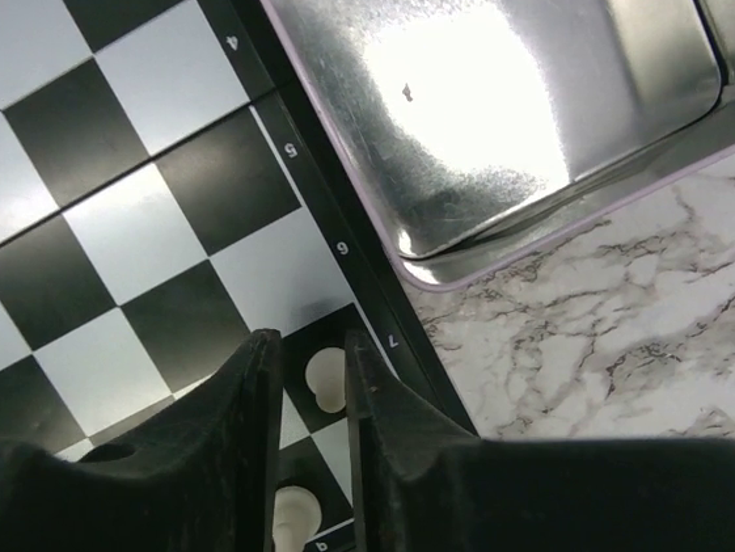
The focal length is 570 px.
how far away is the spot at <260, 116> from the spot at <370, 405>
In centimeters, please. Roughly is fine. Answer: Approximately 10 centimetres.
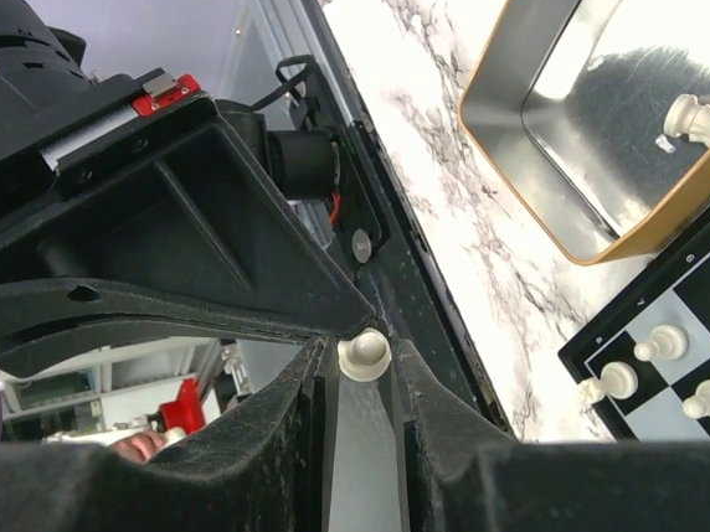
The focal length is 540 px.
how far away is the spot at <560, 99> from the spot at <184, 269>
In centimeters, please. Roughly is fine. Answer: Approximately 22 centimetres.
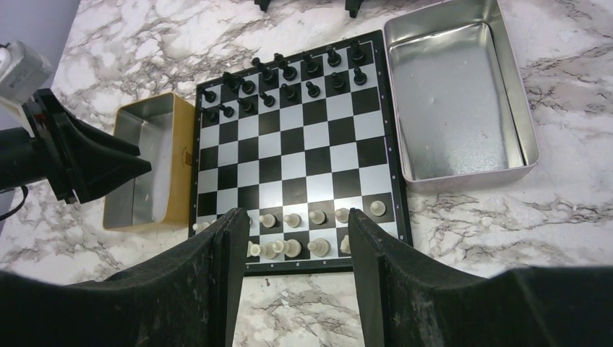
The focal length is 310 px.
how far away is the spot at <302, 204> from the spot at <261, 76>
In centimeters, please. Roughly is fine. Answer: Approximately 19 centimetres.
